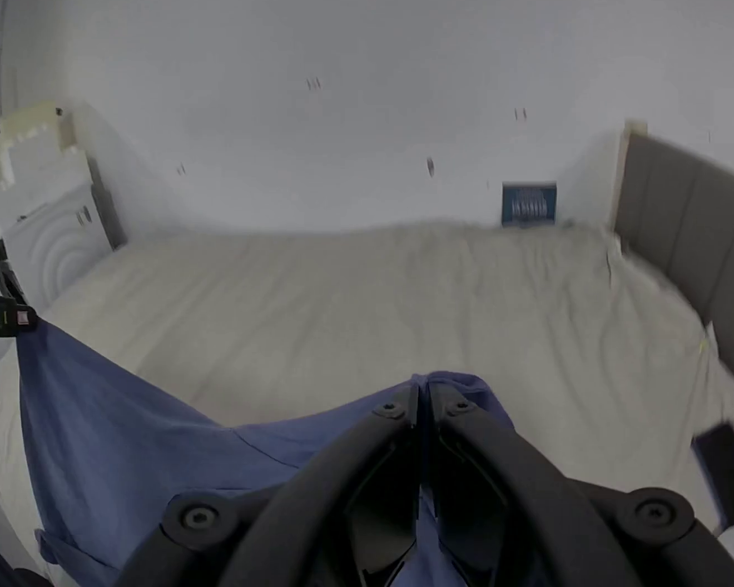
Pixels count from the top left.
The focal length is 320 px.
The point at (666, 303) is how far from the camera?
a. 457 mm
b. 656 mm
a. 457 mm
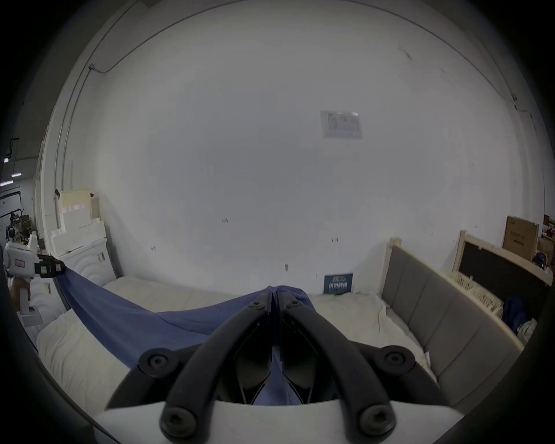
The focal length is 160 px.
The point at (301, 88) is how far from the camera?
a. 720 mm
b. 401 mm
a. 720 mm
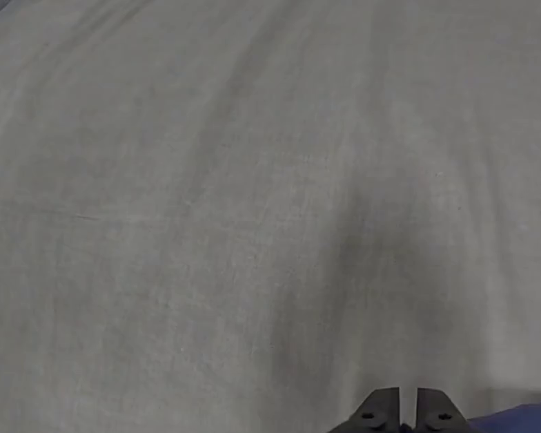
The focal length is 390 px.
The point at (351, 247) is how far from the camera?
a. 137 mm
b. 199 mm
b. 199 mm
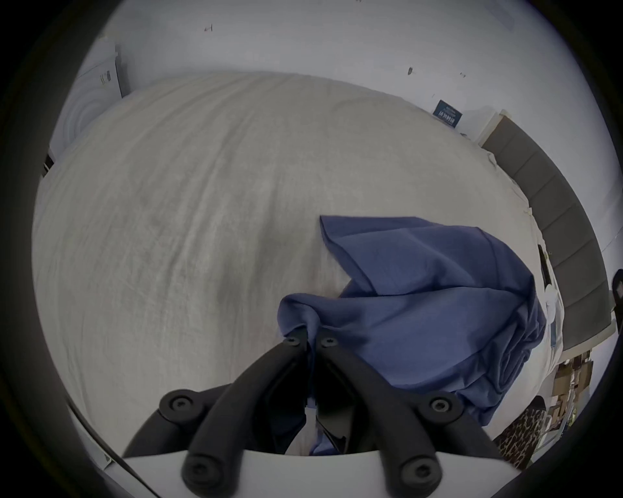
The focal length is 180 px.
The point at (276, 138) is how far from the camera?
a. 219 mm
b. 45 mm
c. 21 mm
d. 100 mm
a. 219 mm
